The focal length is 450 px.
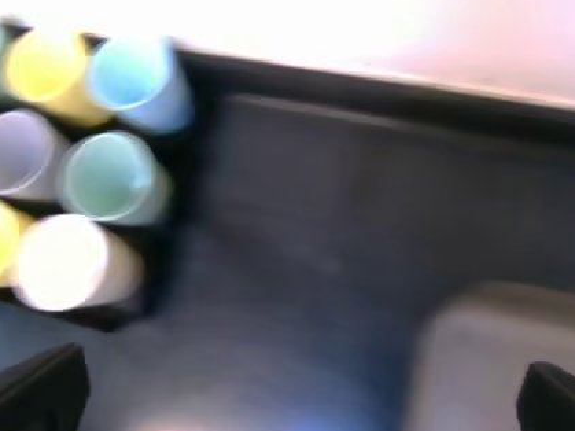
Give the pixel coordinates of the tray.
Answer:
[126,310]

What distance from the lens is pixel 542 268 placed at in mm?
378

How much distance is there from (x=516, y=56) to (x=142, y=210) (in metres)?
0.322

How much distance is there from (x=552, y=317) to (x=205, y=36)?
15.70 inches

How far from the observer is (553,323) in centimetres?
36.8

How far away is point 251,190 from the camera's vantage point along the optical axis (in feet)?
1.425

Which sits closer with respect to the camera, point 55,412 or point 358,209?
point 55,412

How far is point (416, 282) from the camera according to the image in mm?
393

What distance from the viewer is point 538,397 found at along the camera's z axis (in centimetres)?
8.9

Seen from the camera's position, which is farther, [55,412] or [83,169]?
[83,169]

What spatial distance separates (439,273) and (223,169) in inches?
8.88

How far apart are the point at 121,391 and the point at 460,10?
16.85 inches

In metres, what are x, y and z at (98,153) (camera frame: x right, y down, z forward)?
(-0.156, -0.052, 0.376)

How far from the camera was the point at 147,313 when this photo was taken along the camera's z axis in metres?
0.429

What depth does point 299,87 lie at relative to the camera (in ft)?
1.399

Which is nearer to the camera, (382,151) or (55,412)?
(55,412)

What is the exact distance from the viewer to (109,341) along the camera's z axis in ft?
1.411

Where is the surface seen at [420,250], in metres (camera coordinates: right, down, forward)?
(0.119, 0.031, 0.397)
